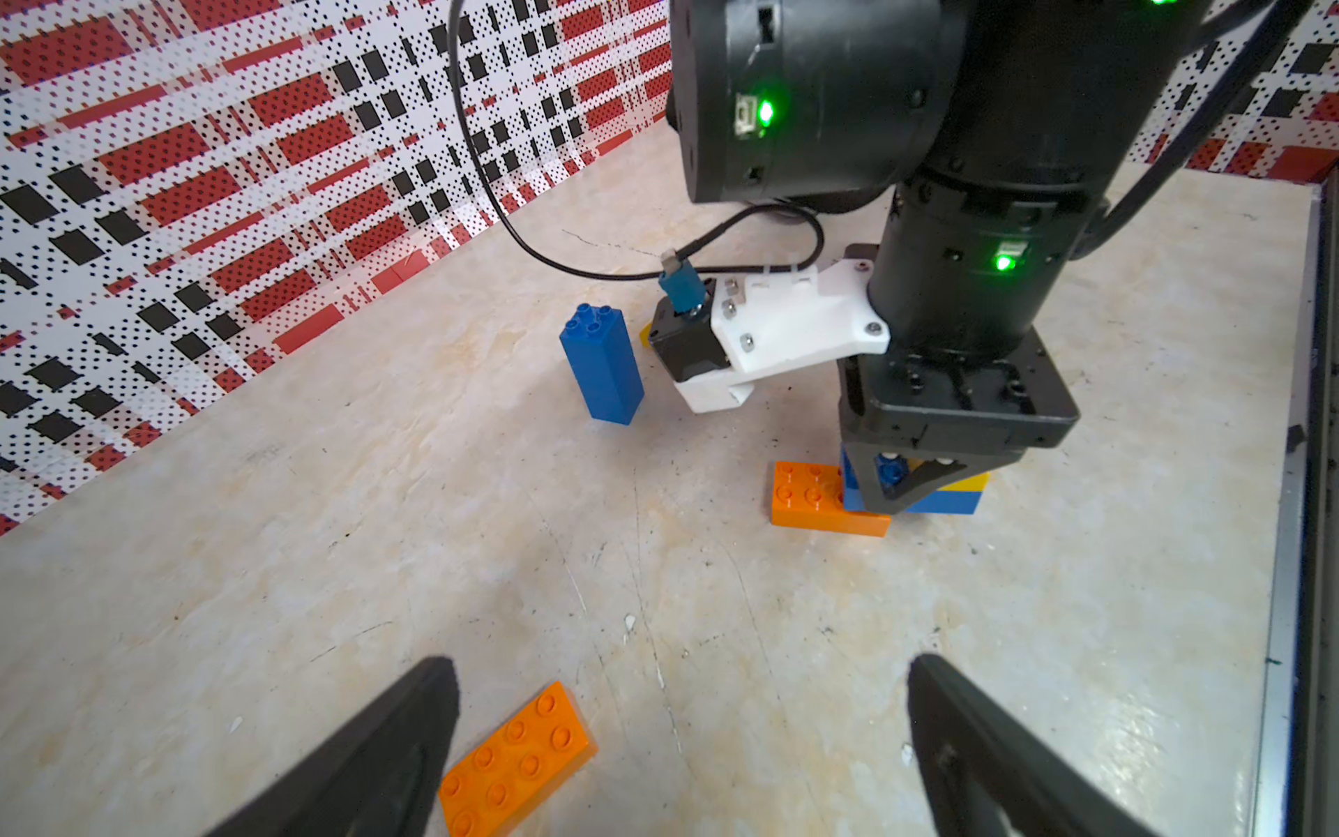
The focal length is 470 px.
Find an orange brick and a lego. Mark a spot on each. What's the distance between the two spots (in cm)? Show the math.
Orange brick: at (806, 489), depth ≈ 27.2 cm
Lego: at (499, 782), depth ≈ 20.2 cm
Offset across the image ≈ 18.5 cm
Depth offset = 27.2 − 20.2 = 7.0 cm
Total distance = √(offset across the image² + depth offset²) = √(18.5² + 7.0²) = 19.8 cm
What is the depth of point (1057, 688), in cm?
21.1
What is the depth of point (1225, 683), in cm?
20.3
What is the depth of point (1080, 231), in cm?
13.6
